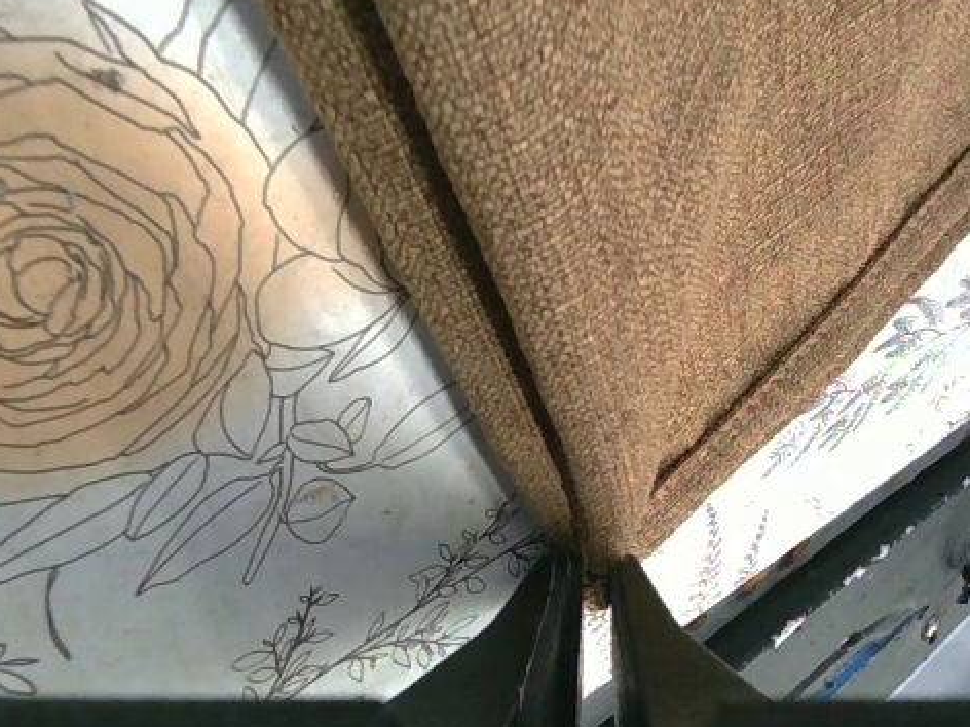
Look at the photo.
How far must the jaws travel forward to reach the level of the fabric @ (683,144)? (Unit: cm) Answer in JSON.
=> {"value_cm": 2.2}
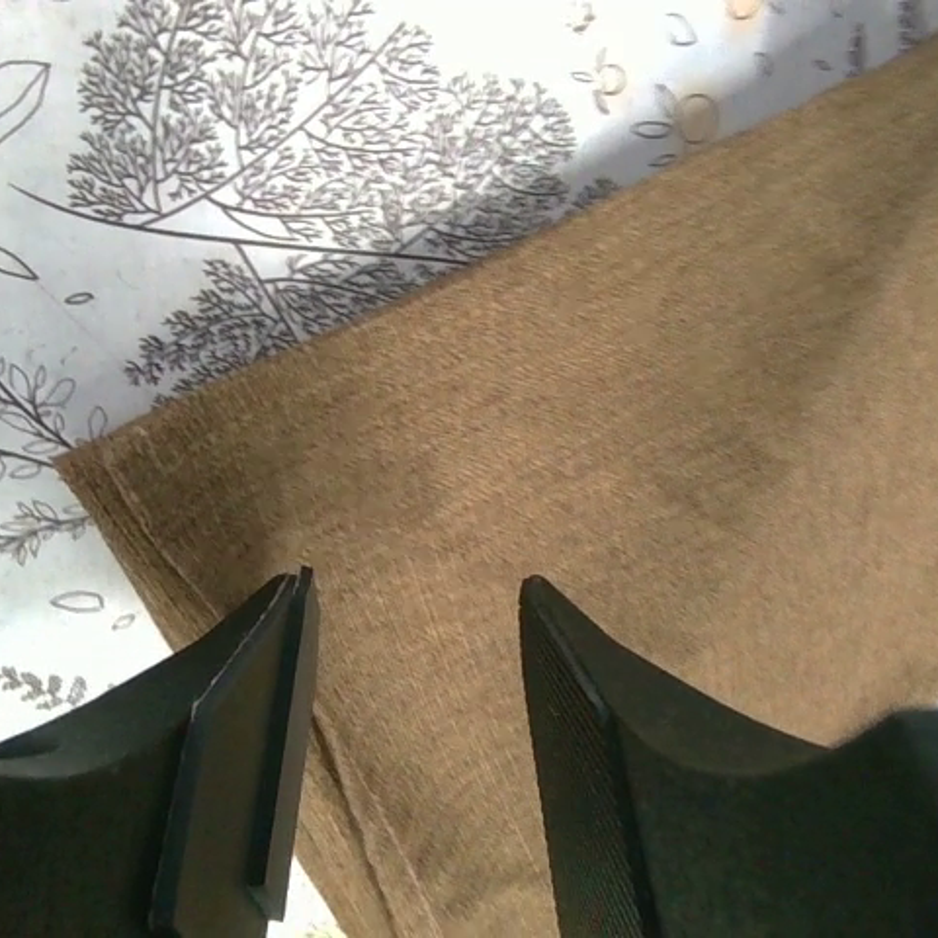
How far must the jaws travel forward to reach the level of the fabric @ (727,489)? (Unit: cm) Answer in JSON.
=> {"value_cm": 4.9}
